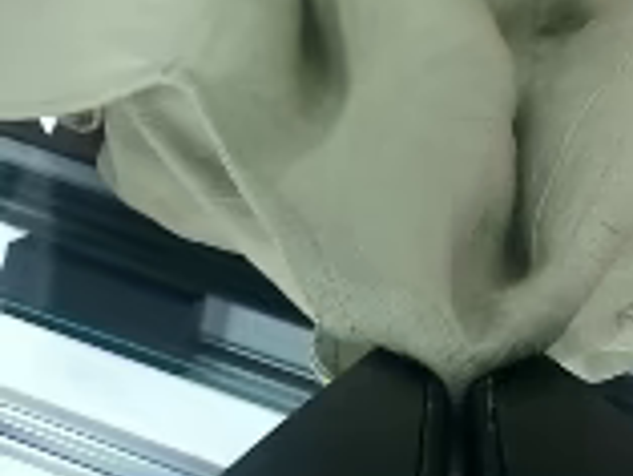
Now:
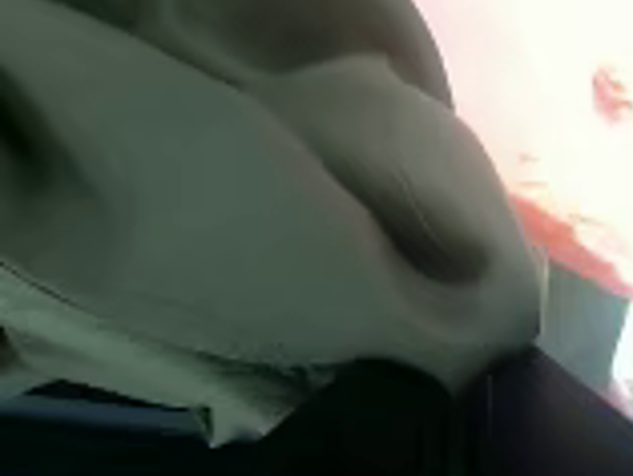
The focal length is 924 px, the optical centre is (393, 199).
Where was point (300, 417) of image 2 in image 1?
on the gripper
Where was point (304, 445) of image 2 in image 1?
on the gripper
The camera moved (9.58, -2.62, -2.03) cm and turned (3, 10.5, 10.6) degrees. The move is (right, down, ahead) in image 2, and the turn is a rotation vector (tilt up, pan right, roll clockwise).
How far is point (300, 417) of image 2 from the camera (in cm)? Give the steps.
Same point in image 1: it moves with the camera, so can't triangulate
Estimated depth ≈ 14.4 cm
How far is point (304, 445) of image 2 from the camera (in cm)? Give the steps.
Same point in image 1: it moves with the camera, so can't triangulate
Estimated depth ≈ 13.4 cm
